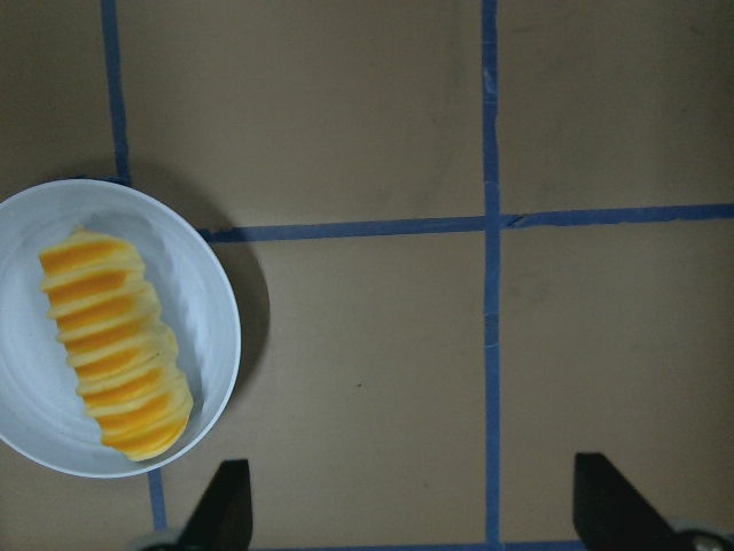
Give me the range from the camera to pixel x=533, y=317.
Roughly 36.4 cm.

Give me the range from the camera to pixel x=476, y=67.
Roughly 34.0 cm.

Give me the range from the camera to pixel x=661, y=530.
Roughly 11.0 cm.

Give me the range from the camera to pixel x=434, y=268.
Roughly 36.1 cm.

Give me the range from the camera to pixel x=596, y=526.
Roughly 13.0 cm.

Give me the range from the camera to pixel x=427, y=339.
Roughly 36.9 cm.

